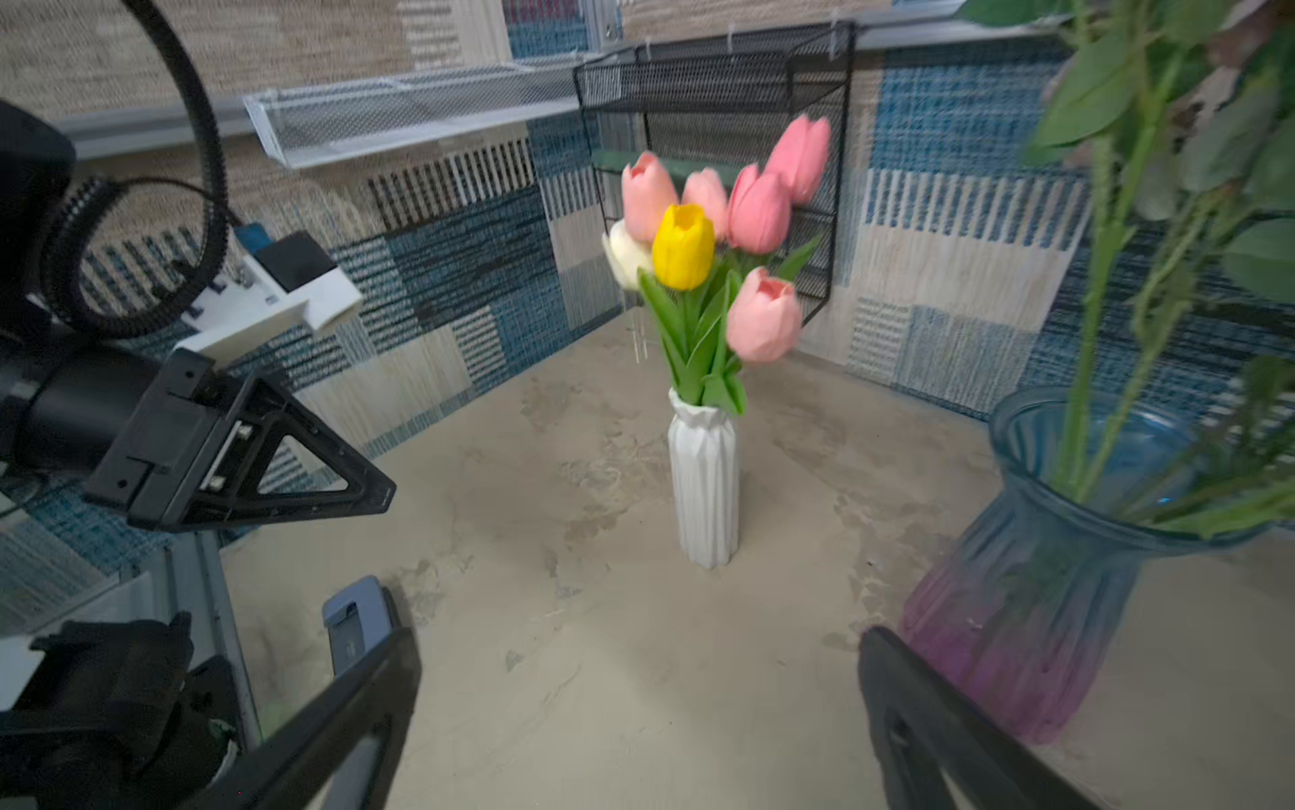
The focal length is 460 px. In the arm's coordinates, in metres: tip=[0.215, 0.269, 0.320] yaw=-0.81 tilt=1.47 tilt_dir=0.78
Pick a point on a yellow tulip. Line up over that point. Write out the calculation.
Yellow tulip: at (685, 237)
Where the gripper would land: below the image
Offset right in the image ≈ 0.025 m
Offset up in the image ≈ 0.192 m
Image right, in the arm's axes = (cos(yaw), sin(yaw)) = (cos(-0.81), sin(-0.81)) = (0.689, -0.724)
Image up, in the arm's axes = (-sin(yaw), cos(yaw)) = (0.724, 0.689)
Move = offset right × image right + offset up × image up = 0.025 × (0.689, -0.724) + 0.192 × (0.724, 0.689) = (0.156, 0.114) m
Target = tip + move = (0.215, 0.269) + (0.156, 0.114) = (0.371, 0.383) m
Length of the move = √(0.156² + 0.114²) = 0.193 m
Already lined up (within 0.02 m)? 0.193 ≥ 0.02, so no
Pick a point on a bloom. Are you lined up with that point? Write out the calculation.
Bloom: at (762, 198)
Where the gripper would land: below the image
Offset right in the image ≈ 0.070 m
Offset up in the image ≈ 0.217 m
Image right, in the arm's axes = (cos(yaw), sin(yaw)) = (cos(-0.81), sin(-0.81)) = (0.689, -0.724)
Image up, in the arm's axes = (-sin(yaw), cos(yaw)) = (0.724, 0.689)
Move = offset right × image right + offset up × image up = 0.070 × (0.689, -0.724) + 0.217 × (0.724, 0.689) = (0.205, 0.099) m
Target = tip + move = (0.215, 0.269) + (0.205, 0.099) = (0.420, 0.368) m
Length of the move = √(0.205² + 0.099²) = 0.228 m
Lined up (within 0.02 m)? 0.228 ≥ 0.02, so no
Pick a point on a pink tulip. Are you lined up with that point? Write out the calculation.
Pink tulip: at (766, 313)
Where the gripper would land: below the image
Offset right in the image ≈ 0.058 m
Offset up in the image ≈ 0.146 m
Image right, in the arm's axes = (cos(yaw), sin(yaw)) = (cos(-0.81), sin(-0.81)) = (0.689, -0.724)
Image up, in the arm's axes = (-sin(yaw), cos(yaw)) = (0.724, 0.689)
Move = offset right × image right + offset up × image up = 0.058 × (0.689, -0.724) + 0.146 × (0.724, 0.689) = (0.146, 0.059) m
Target = tip + move = (0.215, 0.269) + (0.146, 0.059) = (0.361, 0.328) m
Length of the move = √(0.146² + 0.059²) = 0.157 m
Lined up (within 0.02 m)? 0.157 ≥ 0.02, so no
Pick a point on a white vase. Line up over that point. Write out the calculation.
White vase: at (703, 437)
Where the gripper would land: below the image
Offset right in the image ≈ 0.032 m
Offset up in the image ≈ 0.240 m
Image right, in the arm's axes = (cos(yaw), sin(yaw)) = (cos(-0.81), sin(-0.81)) = (0.689, -0.724)
Image up, in the arm's axes = (-sin(yaw), cos(yaw)) = (0.724, 0.689)
Move = offset right × image right + offset up × image up = 0.032 × (0.689, -0.724) + 0.240 × (0.724, 0.689) = (0.196, 0.142) m
Target = tip + move = (0.215, 0.269) + (0.196, 0.142) = (0.411, 0.411) m
Length of the move = √(0.196² + 0.142²) = 0.242 m
Already lined up (within 0.02 m)? 0.242 ≥ 0.02, so no
